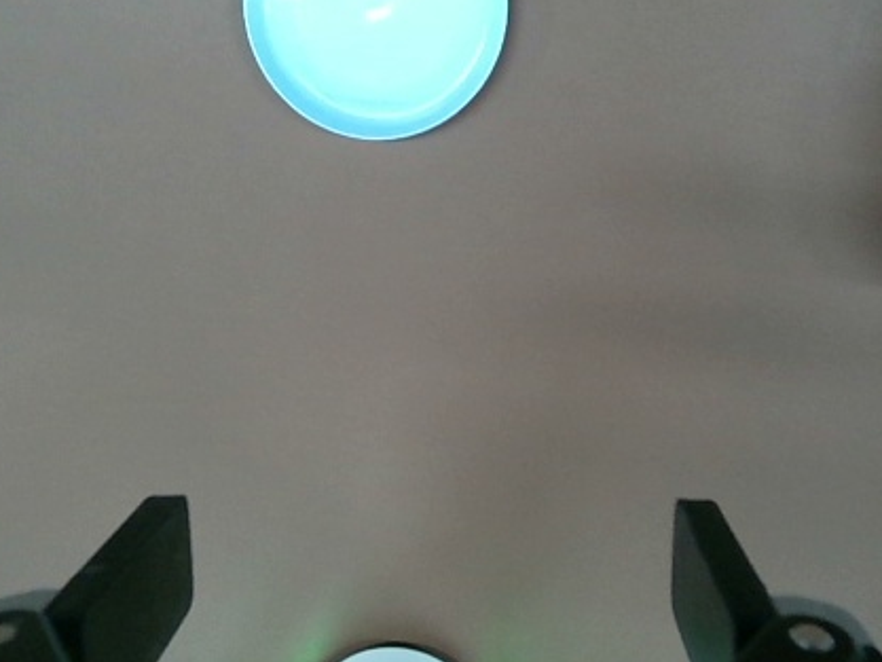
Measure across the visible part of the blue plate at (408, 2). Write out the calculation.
Real size: about 18.4 cm
Endpoints: (244, 2), (506, 2)
Apparent size = 506 - 244 = 262 px
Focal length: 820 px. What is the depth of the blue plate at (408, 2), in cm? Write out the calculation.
Distance from the camera = focal length * real size / apparent size = 820 * 18.4 / 262 = 57.6 cm
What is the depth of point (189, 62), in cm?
60.1
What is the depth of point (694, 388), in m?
0.644
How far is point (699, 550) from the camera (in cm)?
13.0
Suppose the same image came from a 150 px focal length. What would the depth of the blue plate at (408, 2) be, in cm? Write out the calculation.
Distance from the camera = focal length * real size / apparent size = 150 * 18.4 / 262 = 10.5 cm
